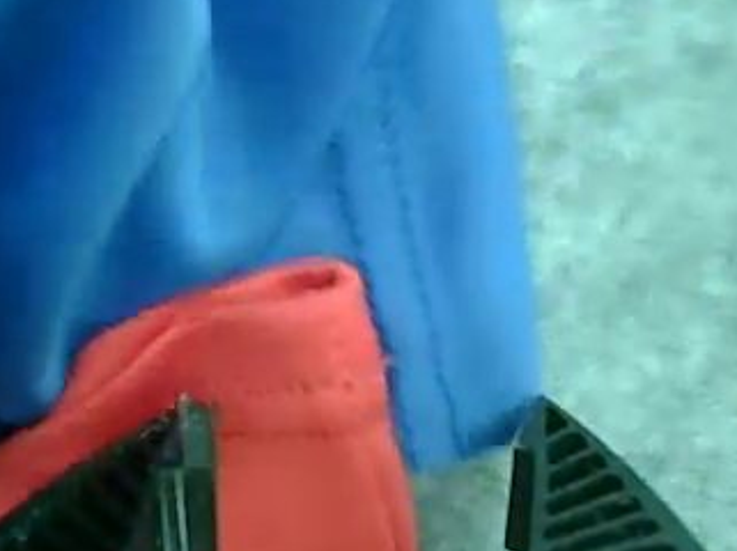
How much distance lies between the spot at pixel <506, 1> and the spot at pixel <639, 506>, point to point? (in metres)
About 0.054 metres.
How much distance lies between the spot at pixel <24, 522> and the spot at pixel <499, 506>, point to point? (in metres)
About 0.066 metres.
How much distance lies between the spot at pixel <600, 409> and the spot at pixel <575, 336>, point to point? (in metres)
About 0.012 metres.
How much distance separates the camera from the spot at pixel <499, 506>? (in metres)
It's about 0.140 metres away.
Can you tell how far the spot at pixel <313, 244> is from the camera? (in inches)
It's about 4.7 inches away.
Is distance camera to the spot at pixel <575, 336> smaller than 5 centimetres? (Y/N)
N.
